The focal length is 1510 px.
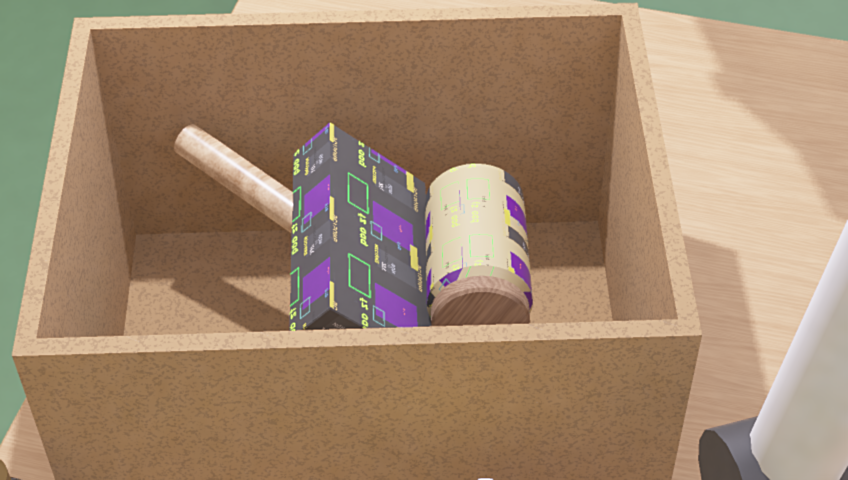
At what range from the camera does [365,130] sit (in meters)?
1.146

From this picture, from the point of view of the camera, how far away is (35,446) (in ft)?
3.587

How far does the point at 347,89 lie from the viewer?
43.86 inches

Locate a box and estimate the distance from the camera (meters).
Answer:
[355, 239], 1.006 meters

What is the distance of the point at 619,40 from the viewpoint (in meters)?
1.085

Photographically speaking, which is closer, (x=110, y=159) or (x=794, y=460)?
(x=794, y=460)

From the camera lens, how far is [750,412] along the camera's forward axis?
110.9 cm

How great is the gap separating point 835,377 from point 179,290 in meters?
0.603

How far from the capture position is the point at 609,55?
109.7 centimetres

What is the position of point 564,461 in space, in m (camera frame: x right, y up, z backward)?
(0.091, -0.143, -0.973)

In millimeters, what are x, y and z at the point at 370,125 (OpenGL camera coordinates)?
(-40, 87, -1142)

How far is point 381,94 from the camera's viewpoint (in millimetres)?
1119

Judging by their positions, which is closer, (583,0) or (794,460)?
(794,460)

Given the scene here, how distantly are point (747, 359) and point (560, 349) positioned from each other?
0.306 meters

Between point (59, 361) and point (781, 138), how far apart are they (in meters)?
0.686

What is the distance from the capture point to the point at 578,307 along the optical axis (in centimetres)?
117.2

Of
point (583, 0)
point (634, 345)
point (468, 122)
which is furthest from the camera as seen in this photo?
point (583, 0)

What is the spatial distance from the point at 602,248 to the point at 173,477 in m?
0.412
